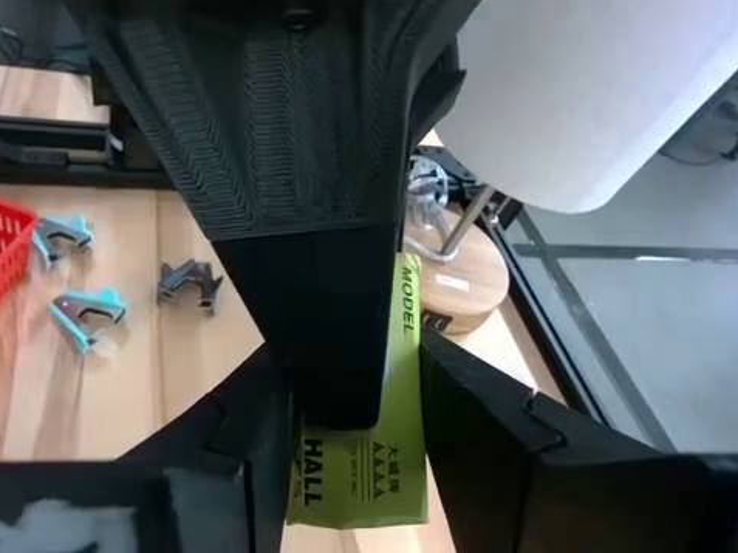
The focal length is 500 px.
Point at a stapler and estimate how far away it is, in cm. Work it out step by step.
Pixel: (87, 312)
Edge pixels: (65, 329), (116, 292)
Apparent span = sqrt((116 - 65)^2 + (329 - 292)^2) = 63 px
Physical span: about 4.5 cm
Distance from the camera = focal length * physical span / apparent span = 500 * 4.5 / 63 = 35.7 cm
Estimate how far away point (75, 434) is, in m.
0.34
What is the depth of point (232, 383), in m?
0.08
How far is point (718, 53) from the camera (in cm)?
26.2
